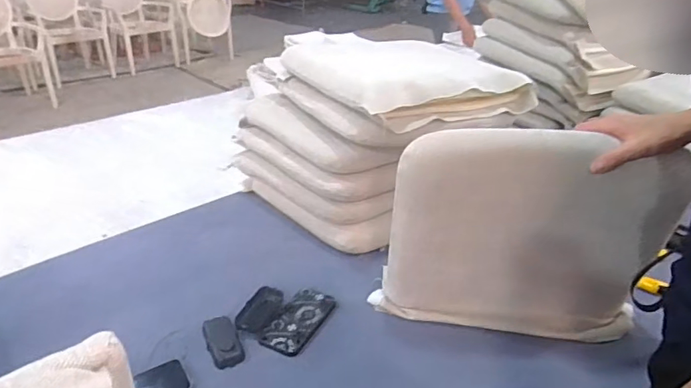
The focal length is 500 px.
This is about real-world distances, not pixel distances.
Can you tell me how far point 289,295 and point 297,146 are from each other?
360 millimetres

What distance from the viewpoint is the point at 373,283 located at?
1.046 m

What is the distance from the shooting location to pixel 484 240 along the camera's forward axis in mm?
853

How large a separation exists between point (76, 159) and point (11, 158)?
23.7 cm

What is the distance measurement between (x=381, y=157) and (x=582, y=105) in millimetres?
942

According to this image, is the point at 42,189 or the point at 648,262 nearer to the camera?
the point at 648,262

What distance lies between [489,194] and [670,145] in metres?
0.253

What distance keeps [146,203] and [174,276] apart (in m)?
0.777

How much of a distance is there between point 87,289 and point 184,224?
289 mm

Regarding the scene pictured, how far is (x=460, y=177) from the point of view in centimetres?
77.3

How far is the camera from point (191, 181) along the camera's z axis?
6.173 feet

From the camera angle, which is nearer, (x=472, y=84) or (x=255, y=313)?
(x=255, y=313)

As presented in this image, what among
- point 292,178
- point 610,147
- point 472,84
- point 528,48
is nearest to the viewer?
point 610,147

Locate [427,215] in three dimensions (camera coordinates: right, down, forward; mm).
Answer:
(134, 35, 821)

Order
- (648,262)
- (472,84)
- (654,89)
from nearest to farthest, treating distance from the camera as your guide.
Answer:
(648,262)
(472,84)
(654,89)

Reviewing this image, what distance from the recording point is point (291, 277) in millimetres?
1056

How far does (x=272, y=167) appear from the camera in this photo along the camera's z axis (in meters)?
1.277

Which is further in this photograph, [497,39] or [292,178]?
[497,39]

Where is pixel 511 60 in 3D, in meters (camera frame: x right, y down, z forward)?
(0.611, -0.492, 1.849)

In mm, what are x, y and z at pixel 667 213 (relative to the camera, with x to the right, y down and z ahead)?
(495, 30, 775)

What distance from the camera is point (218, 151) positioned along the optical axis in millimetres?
2098

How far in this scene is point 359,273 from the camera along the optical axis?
3.550 ft

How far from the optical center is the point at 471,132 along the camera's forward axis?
73.2 centimetres
